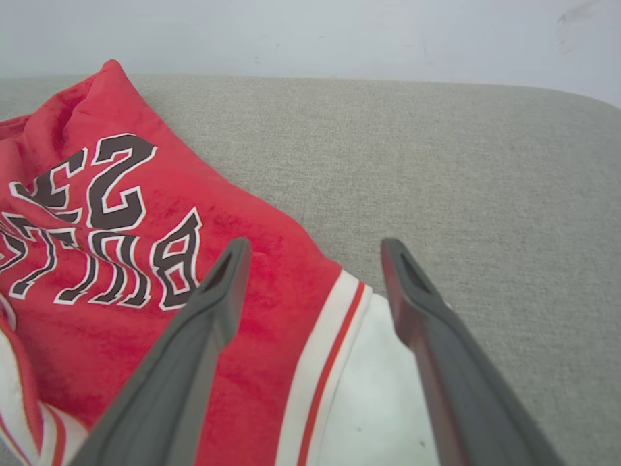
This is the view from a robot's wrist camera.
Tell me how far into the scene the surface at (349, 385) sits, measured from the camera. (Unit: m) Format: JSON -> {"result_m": 0.152}
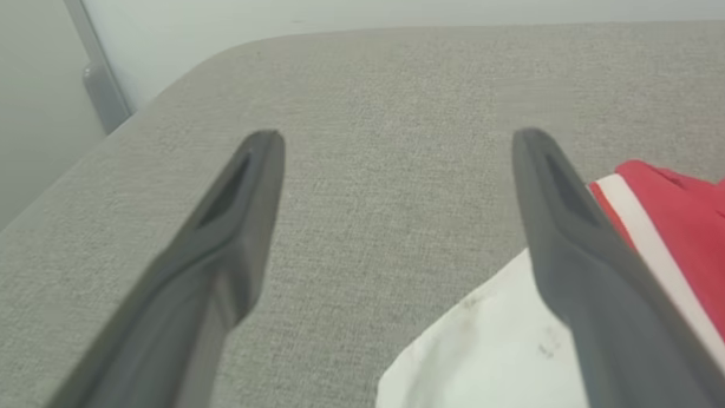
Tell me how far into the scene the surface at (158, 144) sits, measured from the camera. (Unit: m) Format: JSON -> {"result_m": 0.435}
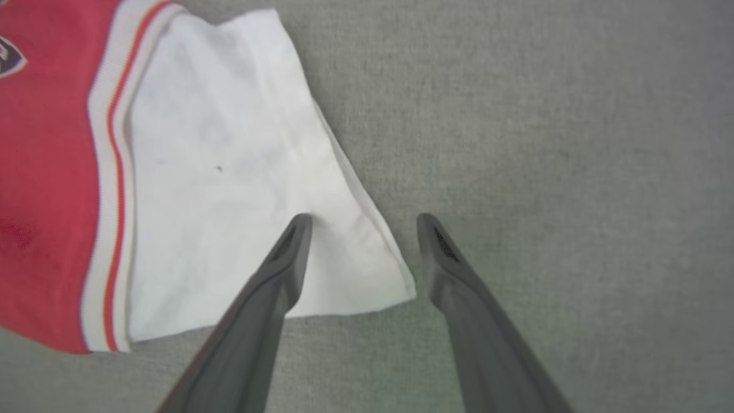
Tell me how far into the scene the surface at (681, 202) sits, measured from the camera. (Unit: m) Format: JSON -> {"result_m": 0.119}
